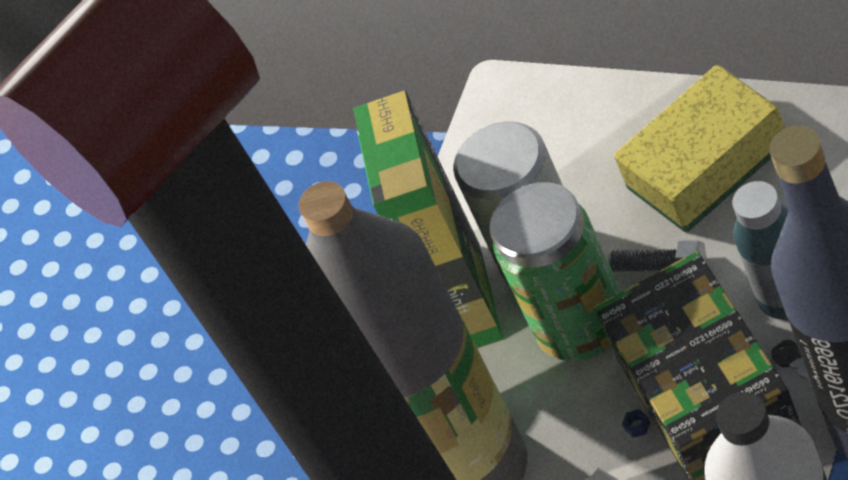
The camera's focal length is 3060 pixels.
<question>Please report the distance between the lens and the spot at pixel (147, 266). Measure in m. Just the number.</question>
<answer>2.29</answer>
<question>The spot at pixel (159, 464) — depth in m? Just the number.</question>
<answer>2.18</answer>
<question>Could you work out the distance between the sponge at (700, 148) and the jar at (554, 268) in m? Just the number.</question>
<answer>0.18</answer>
